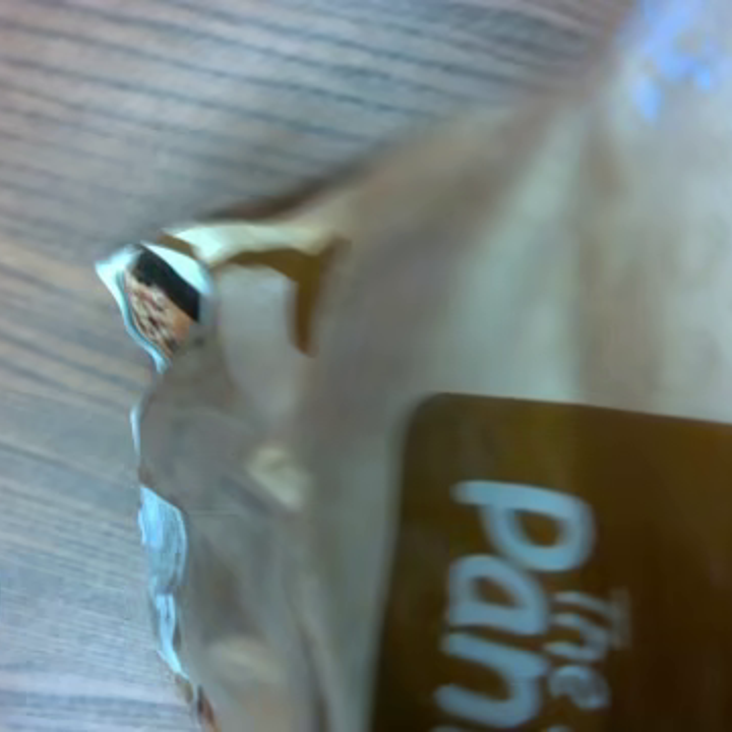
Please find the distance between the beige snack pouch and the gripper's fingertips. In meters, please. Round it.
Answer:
0.17
